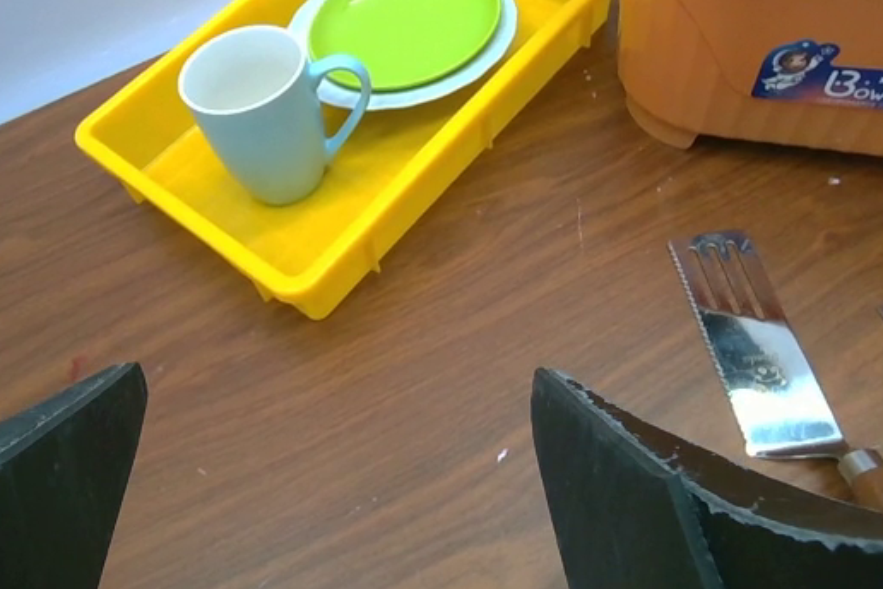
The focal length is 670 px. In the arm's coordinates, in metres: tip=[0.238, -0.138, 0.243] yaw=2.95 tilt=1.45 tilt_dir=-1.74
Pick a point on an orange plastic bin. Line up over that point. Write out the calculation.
Orange plastic bin: at (762, 35)
Going straight down, the gripper lands at: (445, 578)
Error right in the picture: about 0.195 m
Error up in the picture: about 0.232 m
Picture right, in the arm's axes = (cos(yaw), sin(yaw)) = (cos(2.95), sin(2.95)) = (-0.982, 0.190)
Picture up, in the arm's axes = (-sin(yaw), cos(yaw)) = (-0.190, -0.982)
Move = error right * picture right + error up * picture up = 0.195 * (-0.982, 0.190) + 0.232 * (-0.190, -0.982) = (-0.236, -0.191) m
Target = tip + move = (0.238, -0.138) + (-0.236, -0.191) = (0.002, -0.329) m
Length of the move = sqrt((-0.236)^2 + (-0.191)^2) = 0.304 m
Lined up already (within 0.02 m)? 0.304 >= 0.02, so no
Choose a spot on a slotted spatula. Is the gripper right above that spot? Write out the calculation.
Slotted spatula: at (777, 399)
Going straight down, the gripper lands at: (445, 578)
Error right in the picture: about 0.182 m
Error up in the picture: about 0.079 m
Picture right, in the arm's axes = (cos(yaw), sin(yaw)) = (cos(2.95), sin(2.95)) = (-0.982, 0.190)
Picture up, in the arm's axes = (-sin(yaw), cos(yaw)) = (-0.190, -0.982)
Move = error right * picture right + error up * picture up = 0.182 * (-0.982, 0.190) + 0.079 * (-0.190, -0.982) = (-0.194, -0.043) m
Target = tip + move = (0.238, -0.138) + (-0.194, -0.043) = (0.044, -0.181) m
Length of the move = sqrt((-0.194)^2 + (-0.043)^2) = 0.199 m
Lined up (within 0.02 m)? 0.199 >= 0.02, so no
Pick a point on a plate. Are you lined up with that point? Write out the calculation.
Plate: at (413, 17)
Going straight down, the gripper lands at: (445, 578)
Error right in the picture: about 0.008 m (measured parallel to the ground, though from here the point appears left of the landing spot)
Error up in the picture: about 0.390 m
Picture right, in the arm's axes = (cos(yaw), sin(yaw)) = (cos(2.95), sin(2.95)) = (-0.982, 0.190)
Picture up, in the arm's axes = (-sin(yaw), cos(yaw)) = (-0.190, -0.982)
Move = error right * picture right + error up * picture up = 0.008 * (-0.982, 0.190) + 0.390 * (-0.190, -0.982) = (-0.082, -0.381) m
Target = tip + move = (0.238, -0.138) + (-0.082, -0.381) = (0.156, -0.519) m
Length of the move = sqrt((-0.082)^2 + (-0.381)^2) = 0.390 m
Lined up (within 0.02 m)? 0.390 >= 0.02, so no
